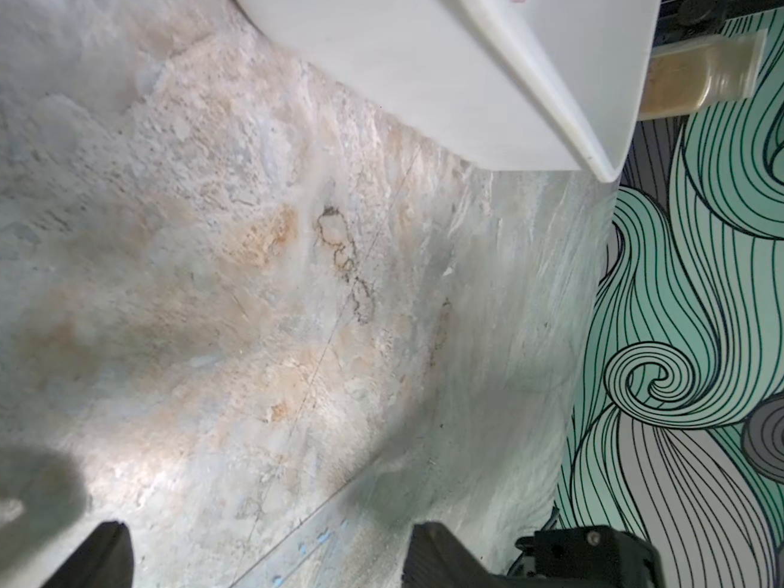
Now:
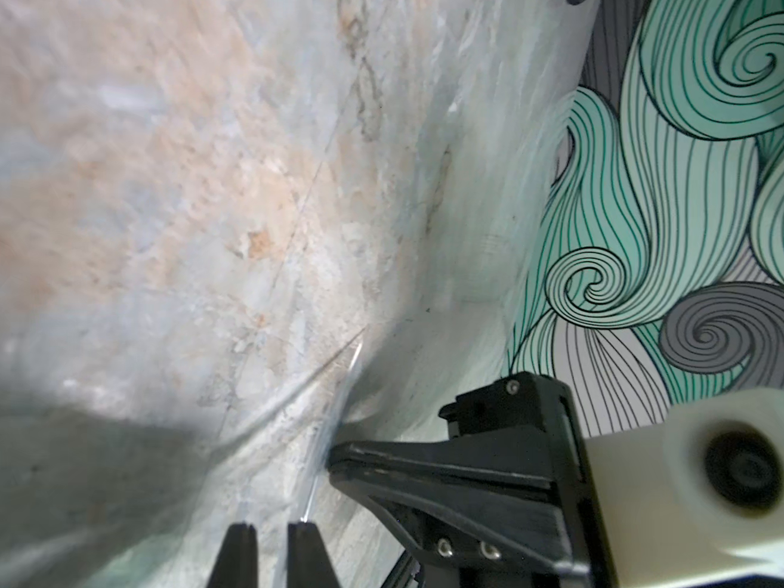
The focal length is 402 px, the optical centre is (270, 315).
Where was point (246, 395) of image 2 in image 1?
[270, 510]
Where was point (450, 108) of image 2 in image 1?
[445, 273]
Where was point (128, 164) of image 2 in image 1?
[202, 391]
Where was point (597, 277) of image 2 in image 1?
[662, 373]
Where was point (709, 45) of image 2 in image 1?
[758, 149]
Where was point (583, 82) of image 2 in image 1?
[626, 183]
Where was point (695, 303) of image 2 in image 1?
[781, 408]
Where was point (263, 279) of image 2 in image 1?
[282, 433]
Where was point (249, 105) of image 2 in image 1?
[272, 336]
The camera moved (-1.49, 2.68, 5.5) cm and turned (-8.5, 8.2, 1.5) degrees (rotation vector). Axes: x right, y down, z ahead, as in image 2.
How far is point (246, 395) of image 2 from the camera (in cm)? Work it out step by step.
Same point in image 1: (270, 510)
Lens distortion: small, but non-square pixels can throw off triangulation
Depth by eye ~ 10.5 cm
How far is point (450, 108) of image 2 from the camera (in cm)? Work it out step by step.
Same point in image 1: (445, 273)
Lens distortion: small, but non-square pixels can throw off triangulation
Depth by eye ~ 17.8 cm
